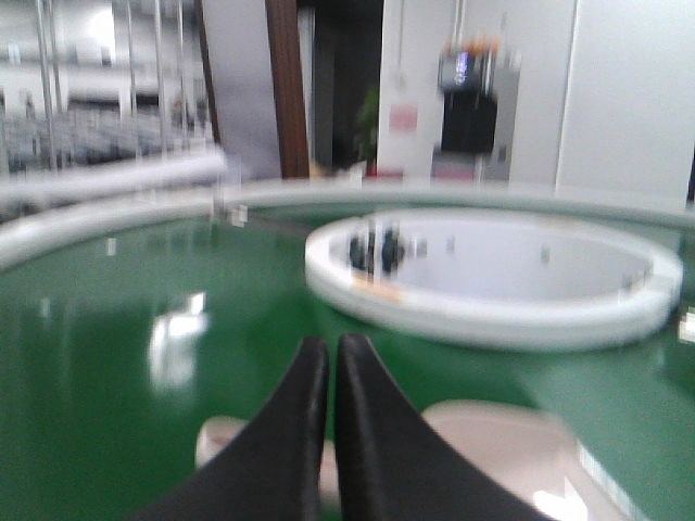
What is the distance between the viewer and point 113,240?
41.98 inches

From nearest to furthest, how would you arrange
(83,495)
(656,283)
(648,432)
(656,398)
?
(83,495)
(648,432)
(656,398)
(656,283)

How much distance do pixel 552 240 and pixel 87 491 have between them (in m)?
0.968

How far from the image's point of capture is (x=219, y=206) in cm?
141.5

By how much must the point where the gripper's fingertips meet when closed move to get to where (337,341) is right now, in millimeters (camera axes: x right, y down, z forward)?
(8, 96, 516)

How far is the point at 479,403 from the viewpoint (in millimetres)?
511

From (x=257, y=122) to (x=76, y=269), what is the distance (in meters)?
1.288

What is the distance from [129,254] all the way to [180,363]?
0.456 m

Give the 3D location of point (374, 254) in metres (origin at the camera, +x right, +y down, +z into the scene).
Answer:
(0.089, 0.039, 1.091)

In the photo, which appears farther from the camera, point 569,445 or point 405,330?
point 405,330

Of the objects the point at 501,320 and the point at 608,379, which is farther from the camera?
the point at 501,320

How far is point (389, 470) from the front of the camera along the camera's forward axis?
0.229ft

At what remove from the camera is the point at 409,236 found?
1145 millimetres

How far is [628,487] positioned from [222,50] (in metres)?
2.034

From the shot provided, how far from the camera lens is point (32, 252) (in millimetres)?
951

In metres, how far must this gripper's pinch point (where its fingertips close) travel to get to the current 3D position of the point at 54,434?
0.423

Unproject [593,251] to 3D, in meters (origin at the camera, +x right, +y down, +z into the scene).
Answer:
(0.502, 0.031, 1.025)

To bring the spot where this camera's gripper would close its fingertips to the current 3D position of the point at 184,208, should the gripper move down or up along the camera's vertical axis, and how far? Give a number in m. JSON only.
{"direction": "up", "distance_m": 0.096}

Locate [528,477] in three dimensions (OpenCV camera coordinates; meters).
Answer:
(0.149, 0.183, 0.406)

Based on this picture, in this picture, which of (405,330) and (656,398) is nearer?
(656,398)

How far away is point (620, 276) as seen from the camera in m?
0.941

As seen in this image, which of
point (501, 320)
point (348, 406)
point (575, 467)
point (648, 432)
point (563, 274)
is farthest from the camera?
point (563, 274)

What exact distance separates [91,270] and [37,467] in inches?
19.85

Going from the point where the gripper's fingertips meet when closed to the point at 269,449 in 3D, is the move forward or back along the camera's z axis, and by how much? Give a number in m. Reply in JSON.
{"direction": "back", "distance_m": 0.045}

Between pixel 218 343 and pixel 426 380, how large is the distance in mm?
240

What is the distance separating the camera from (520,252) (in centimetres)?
113.9

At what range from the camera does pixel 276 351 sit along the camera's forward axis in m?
0.606
